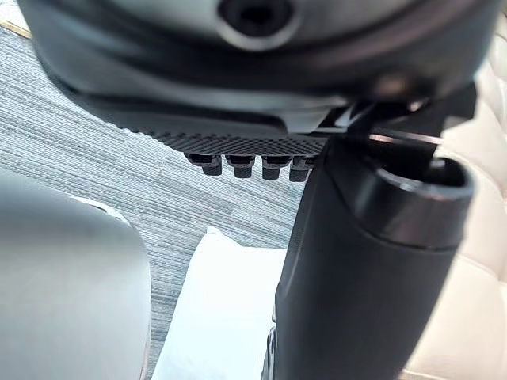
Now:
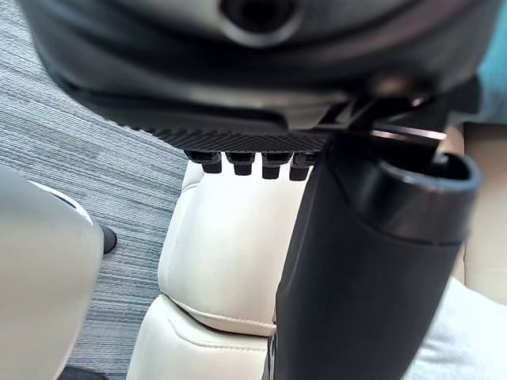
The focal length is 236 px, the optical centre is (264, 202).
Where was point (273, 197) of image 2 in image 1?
hidden
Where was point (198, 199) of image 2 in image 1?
hidden
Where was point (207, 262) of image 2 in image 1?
hidden
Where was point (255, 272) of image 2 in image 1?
hidden
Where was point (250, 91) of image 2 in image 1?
moved
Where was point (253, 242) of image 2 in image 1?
hidden
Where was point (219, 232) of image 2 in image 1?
hidden
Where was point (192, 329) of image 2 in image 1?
hidden
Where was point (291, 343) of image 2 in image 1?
on the gripper
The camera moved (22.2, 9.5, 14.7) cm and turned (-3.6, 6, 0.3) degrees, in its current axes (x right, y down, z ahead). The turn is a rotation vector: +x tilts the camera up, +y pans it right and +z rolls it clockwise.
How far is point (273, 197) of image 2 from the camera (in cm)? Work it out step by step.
Same point in image 1: hidden, so can't triangulate
Estimated depth ≈ 27.8 cm
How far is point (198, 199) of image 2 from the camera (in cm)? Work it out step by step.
Same point in image 1: hidden, so can't triangulate
Estimated depth ≈ 30.8 cm
